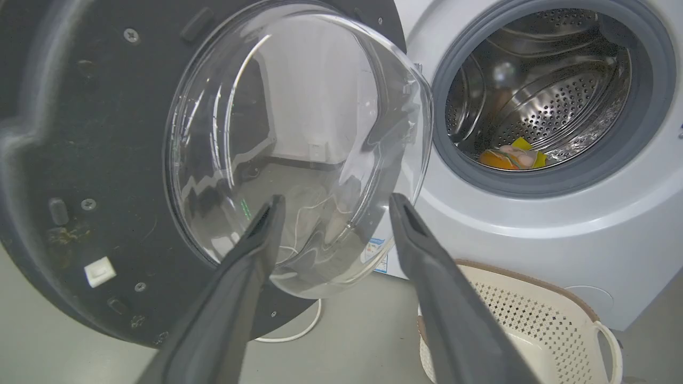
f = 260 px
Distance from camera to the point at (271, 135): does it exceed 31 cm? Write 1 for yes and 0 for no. 0
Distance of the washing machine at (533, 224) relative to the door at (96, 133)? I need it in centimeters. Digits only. 64.0
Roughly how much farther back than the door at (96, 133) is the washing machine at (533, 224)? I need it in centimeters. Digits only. 35.2
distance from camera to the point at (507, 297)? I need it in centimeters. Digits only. 56.0
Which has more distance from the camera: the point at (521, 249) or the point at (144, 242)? point at (521, 249)
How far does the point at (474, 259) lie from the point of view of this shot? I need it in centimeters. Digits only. 57.6
